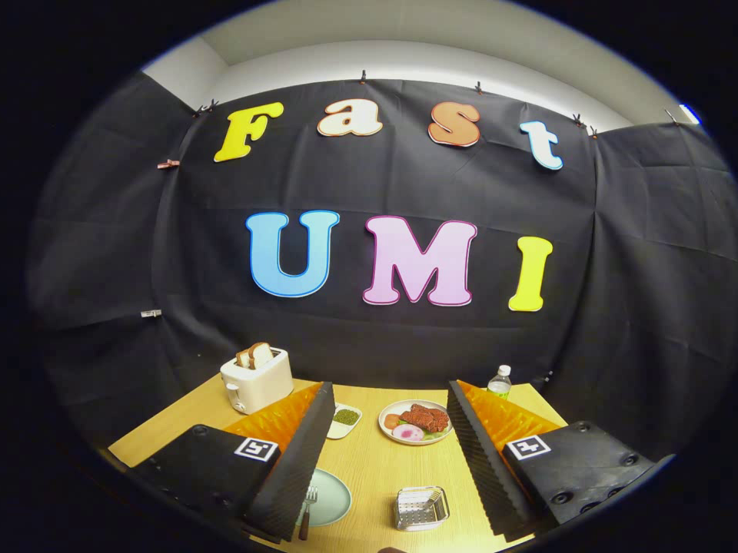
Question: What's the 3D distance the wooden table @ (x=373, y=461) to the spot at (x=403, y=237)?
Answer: 721 millimeters or so.

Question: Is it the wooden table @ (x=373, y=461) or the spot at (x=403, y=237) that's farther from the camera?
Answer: The spot at (x=403, y=237) is farther.

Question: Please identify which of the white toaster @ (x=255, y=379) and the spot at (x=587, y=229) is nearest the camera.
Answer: the white toaster @ (x=255, y=379)

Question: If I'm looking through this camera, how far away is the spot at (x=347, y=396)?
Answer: 722 millimeters from the camera.

